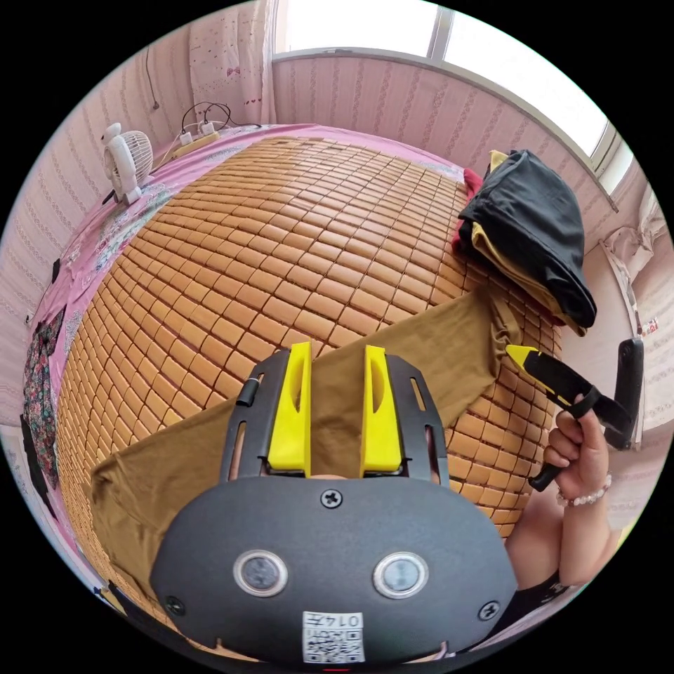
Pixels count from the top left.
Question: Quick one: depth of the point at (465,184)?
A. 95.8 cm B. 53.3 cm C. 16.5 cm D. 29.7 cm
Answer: D

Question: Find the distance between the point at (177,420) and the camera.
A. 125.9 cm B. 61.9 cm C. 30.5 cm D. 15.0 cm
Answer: D

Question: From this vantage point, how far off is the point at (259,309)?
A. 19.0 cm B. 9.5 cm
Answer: A

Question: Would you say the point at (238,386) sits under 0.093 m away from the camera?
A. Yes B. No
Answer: B

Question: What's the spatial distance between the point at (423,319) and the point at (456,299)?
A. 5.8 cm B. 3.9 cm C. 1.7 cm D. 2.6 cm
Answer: A

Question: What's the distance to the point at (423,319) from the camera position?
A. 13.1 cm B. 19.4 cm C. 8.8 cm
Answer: B

